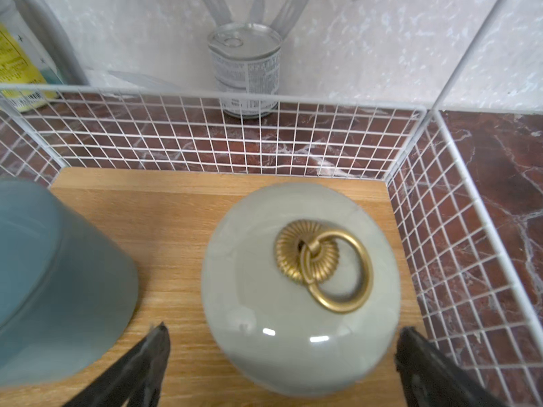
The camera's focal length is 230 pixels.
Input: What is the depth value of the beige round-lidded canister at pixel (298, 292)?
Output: 2.8 inches
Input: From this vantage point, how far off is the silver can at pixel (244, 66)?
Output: 8.7 inches
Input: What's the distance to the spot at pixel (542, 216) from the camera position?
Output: 8.0 inches
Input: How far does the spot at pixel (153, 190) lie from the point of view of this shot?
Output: 7.9 inches
